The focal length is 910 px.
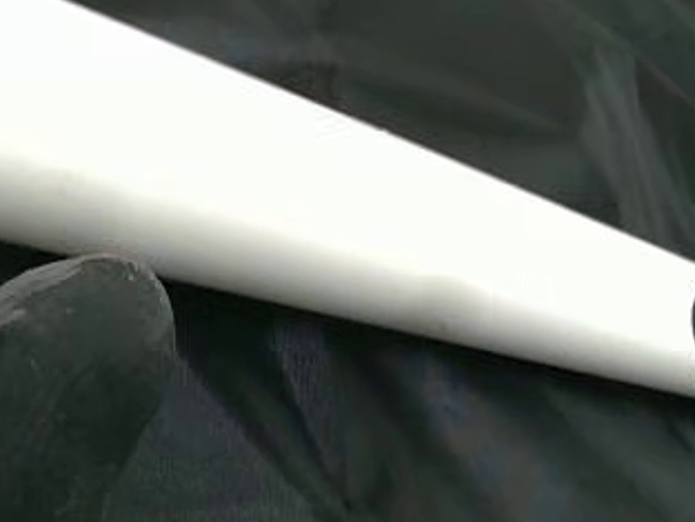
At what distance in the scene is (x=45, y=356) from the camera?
7.3 centimetres

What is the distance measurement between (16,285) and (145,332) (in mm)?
13

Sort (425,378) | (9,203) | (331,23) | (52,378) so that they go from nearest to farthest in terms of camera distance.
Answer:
(52,378), (9,203), (425,378), (331,23)

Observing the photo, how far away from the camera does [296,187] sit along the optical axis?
0.474ft

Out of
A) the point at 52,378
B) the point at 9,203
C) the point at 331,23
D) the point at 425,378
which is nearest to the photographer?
the point at 52,378

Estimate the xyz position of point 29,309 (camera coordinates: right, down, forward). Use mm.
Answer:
(-27, 4, 77)

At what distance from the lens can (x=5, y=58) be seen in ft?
0.404

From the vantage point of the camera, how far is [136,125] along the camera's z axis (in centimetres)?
13.1

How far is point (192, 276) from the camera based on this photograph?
0.468ft

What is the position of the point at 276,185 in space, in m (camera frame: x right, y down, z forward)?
(-0.011, -0.012, 0.142)

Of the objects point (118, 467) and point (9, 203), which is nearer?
point (118, 467)

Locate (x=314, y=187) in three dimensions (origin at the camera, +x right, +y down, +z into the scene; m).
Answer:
(-0.006, -0.012, 0.146)

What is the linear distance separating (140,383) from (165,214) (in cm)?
4.8

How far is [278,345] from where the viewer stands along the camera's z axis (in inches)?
6.49

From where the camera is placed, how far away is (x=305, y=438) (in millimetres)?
160

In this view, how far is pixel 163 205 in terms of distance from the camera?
5.18 inches

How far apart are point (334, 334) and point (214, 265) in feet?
0.123

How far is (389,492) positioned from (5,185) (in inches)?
3.38

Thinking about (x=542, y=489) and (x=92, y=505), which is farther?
(x=542, y=489)

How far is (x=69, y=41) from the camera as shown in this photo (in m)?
0.131

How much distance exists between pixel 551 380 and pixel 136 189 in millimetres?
97

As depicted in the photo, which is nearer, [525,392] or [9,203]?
[9,203]

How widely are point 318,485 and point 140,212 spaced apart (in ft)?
0.192
